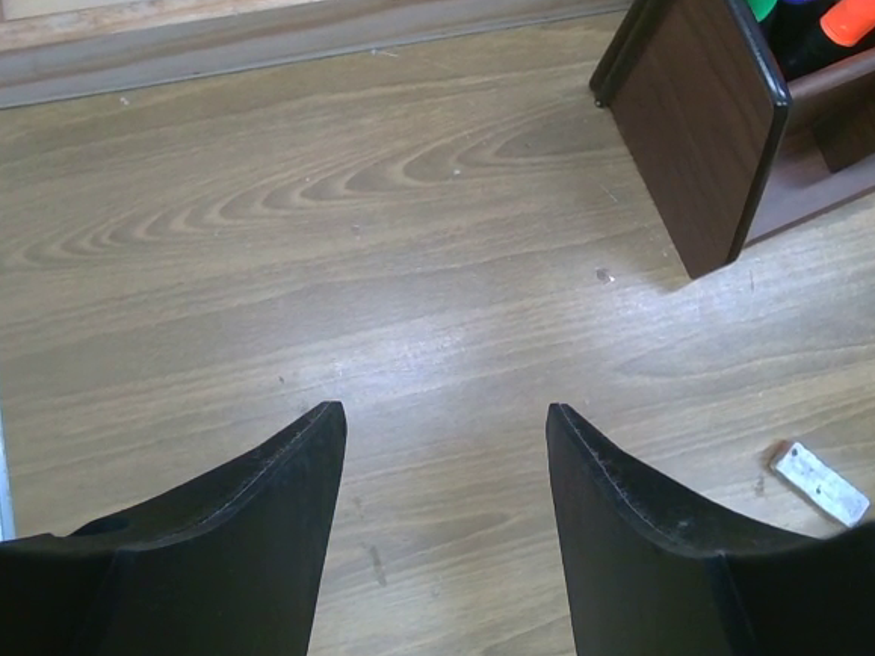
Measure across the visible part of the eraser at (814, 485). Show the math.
True size ≈ 2.2 cm
Edge pixels: (804, 498), (828, 468)
Apparent size = √((828 - 804)² + (498 - 468)²) = 38 px
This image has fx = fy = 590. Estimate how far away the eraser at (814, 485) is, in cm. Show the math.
Depth = focal length · true size / apparent size = 590 · 2.2 / 38 = 34.2 cm
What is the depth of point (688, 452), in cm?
34.5
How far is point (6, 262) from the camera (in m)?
0.349
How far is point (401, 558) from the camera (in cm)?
33.4
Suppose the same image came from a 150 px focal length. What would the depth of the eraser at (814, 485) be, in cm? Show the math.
Depth = focal length · true size / apparent size = 150 · 2.2 / 38 = 8.7 cm
